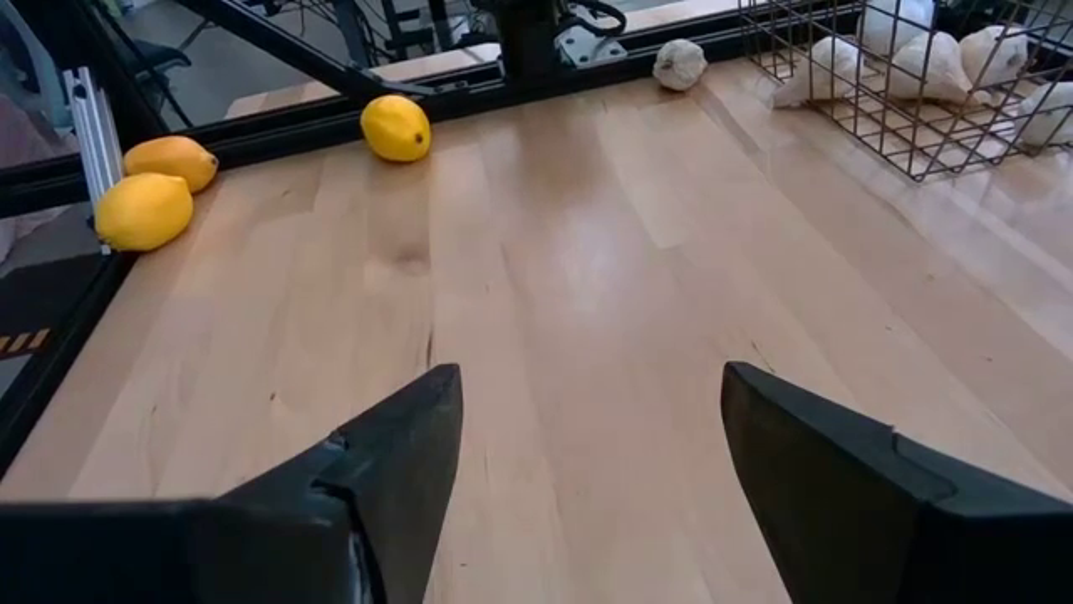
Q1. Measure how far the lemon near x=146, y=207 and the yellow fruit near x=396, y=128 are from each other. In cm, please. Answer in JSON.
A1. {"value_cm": 19.1}

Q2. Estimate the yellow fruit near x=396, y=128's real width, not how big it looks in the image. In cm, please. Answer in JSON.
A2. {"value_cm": 5.4}

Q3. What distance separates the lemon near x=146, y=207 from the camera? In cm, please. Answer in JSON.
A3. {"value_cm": 39.6}

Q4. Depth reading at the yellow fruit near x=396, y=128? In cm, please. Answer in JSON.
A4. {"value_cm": 43.8}

